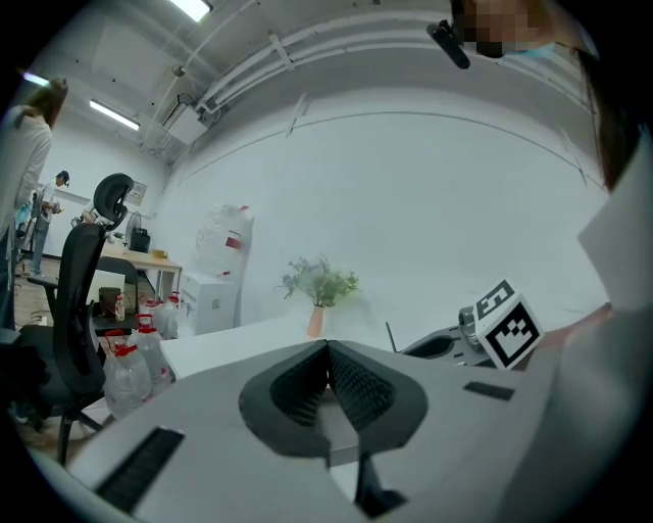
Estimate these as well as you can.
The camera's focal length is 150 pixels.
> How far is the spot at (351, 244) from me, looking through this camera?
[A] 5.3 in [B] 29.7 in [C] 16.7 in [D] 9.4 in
B
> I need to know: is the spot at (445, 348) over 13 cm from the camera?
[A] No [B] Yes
B
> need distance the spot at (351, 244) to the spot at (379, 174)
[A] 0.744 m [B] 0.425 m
B
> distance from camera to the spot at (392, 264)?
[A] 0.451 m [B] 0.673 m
B
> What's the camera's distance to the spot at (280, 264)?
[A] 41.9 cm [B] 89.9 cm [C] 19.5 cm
B
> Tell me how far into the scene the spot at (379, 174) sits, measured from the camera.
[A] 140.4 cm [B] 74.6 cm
B
